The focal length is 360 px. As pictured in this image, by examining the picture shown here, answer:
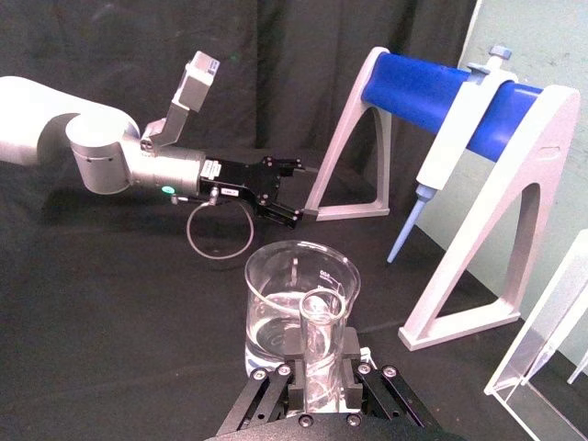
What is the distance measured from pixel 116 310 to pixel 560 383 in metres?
0.48

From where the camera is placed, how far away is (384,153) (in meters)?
0.60

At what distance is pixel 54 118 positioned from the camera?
416 mm

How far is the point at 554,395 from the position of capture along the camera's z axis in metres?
0.36

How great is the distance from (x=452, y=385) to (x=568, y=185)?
0.53 m

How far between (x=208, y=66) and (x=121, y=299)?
0.27 m

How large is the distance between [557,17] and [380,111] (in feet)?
1.43

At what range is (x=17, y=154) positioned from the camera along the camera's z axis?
40.5 centimetres

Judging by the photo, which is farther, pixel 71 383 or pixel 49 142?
pixel 49 142

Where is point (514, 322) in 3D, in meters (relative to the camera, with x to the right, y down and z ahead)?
(0.276, 0.127, 0.448)

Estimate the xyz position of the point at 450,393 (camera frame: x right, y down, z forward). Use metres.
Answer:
(0.156, 0.171, 0.356)

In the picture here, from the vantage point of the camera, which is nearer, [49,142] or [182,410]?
[182,410]

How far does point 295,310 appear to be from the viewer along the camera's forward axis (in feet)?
0.85

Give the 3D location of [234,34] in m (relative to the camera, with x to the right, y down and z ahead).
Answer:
(-0.123, -0.392, 0.754)

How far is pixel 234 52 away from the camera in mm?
773

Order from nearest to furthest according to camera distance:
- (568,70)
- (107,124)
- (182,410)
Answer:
(182,410) < (107,124) < (568,70)

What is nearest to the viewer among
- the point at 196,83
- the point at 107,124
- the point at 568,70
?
the point at 196,83

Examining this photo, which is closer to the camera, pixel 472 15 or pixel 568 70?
pixel 568 70

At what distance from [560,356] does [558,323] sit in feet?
0.47

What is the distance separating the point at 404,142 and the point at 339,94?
0.750ft

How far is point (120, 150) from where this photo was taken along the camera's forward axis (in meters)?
0.41

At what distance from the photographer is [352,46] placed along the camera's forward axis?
0.83 metres

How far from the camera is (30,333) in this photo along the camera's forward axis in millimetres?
360
